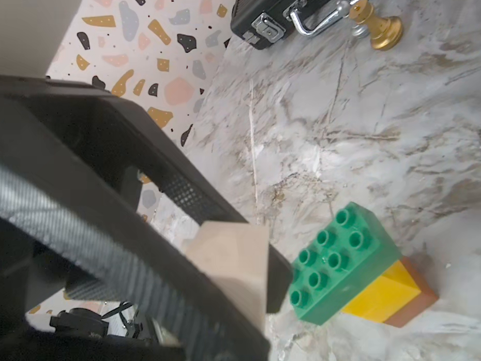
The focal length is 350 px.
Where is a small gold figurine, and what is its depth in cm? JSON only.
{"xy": [386, 26], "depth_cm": 30.0}
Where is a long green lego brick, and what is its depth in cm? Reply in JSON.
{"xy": [351, 253], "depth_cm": 18.3}
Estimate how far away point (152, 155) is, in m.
0.111
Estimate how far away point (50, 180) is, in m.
0.064
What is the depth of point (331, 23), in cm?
39.2
